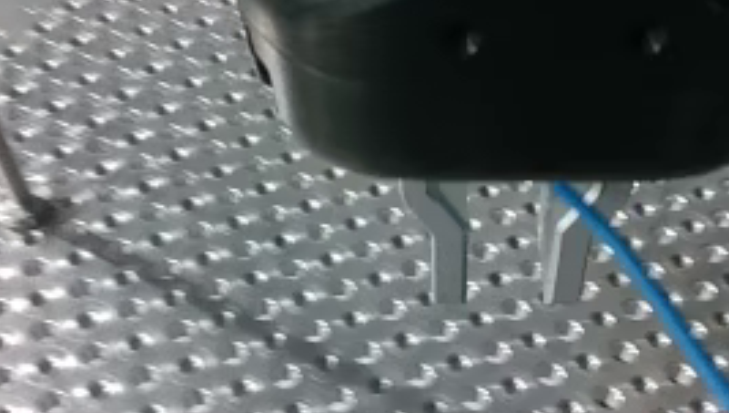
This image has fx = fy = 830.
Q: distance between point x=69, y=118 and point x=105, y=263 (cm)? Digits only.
8.1
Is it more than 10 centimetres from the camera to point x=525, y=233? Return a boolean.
true
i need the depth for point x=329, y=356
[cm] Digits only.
28.2
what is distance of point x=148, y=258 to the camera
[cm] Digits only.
31.0
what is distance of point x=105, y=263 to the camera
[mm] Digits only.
309
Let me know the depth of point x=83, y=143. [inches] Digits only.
13.7
